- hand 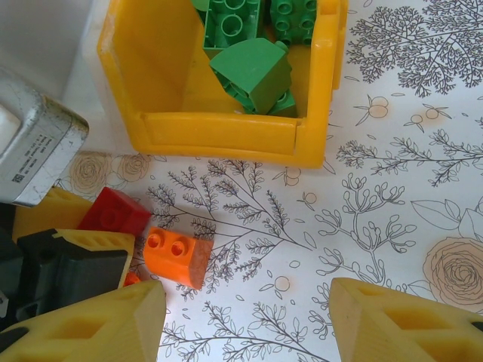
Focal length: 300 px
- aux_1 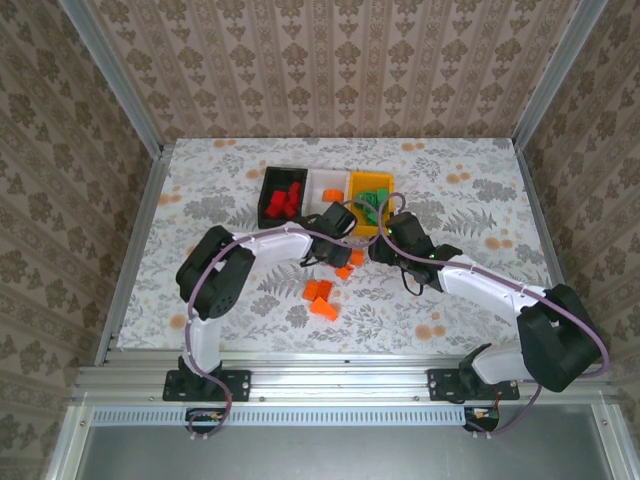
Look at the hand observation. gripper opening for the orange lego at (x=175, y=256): 4.1 cm
